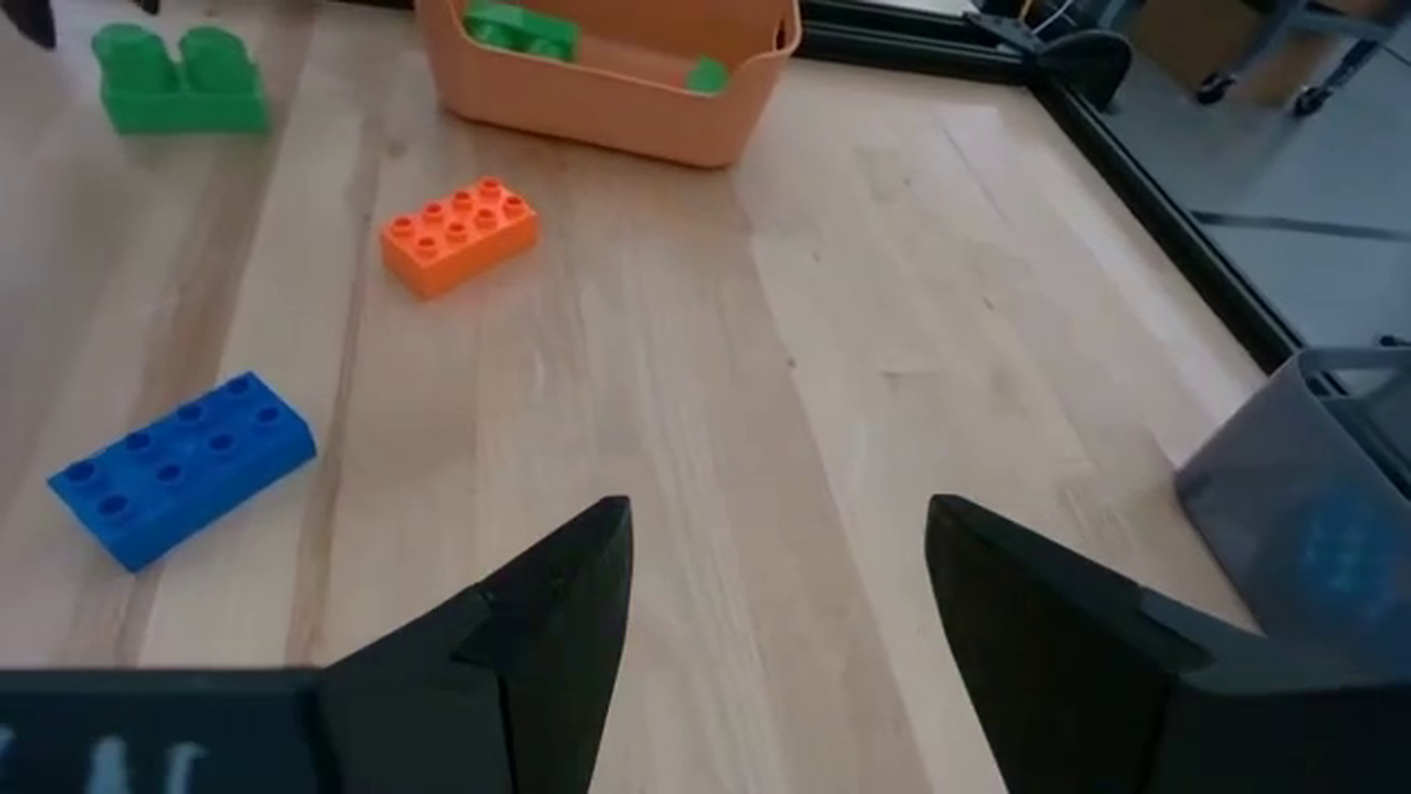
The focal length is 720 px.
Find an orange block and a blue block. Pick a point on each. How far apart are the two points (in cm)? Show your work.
Orange block: at (448, 241), depth ≈ 31.0 cm
Blue block: at (159, 484), depth ≈ 21.5 cm
Gap across the image ≈ 10.9 cm
Depth gap = 31.0 - 21.5 = 9.5 cm
Straight-line distance = √(gap across the image² + depth gap²) = √(10.9² + 9.5²) = 14.5 cm
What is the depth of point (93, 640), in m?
0.20
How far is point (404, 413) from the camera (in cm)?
27.4
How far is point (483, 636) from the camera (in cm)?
6.4
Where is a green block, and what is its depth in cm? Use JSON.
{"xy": [199, 95], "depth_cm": 33.6}
